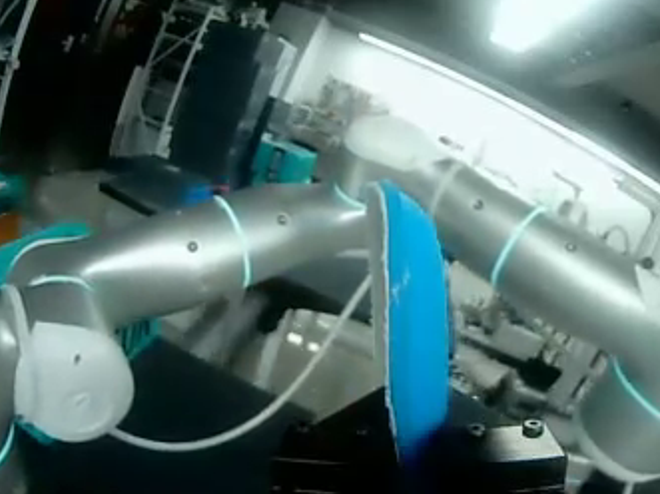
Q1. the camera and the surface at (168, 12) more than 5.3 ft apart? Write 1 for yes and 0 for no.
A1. 1

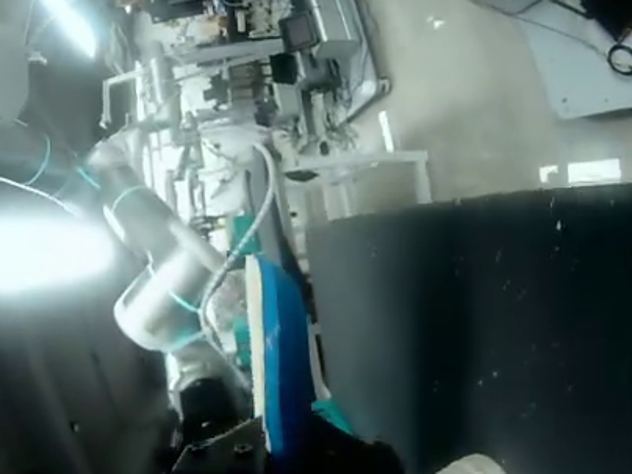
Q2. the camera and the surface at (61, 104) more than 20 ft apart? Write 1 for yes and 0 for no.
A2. 0

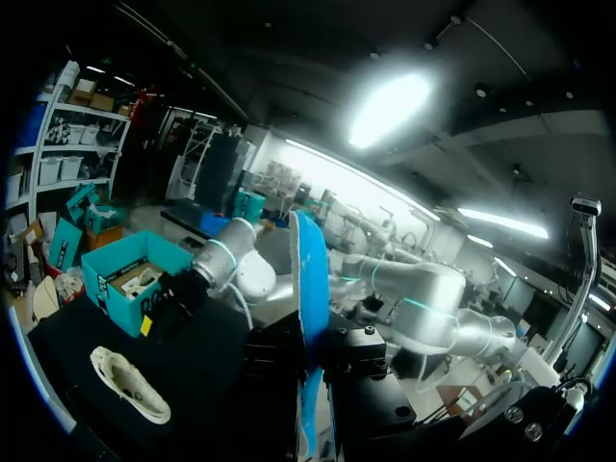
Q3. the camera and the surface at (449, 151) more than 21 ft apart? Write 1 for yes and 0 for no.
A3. 0

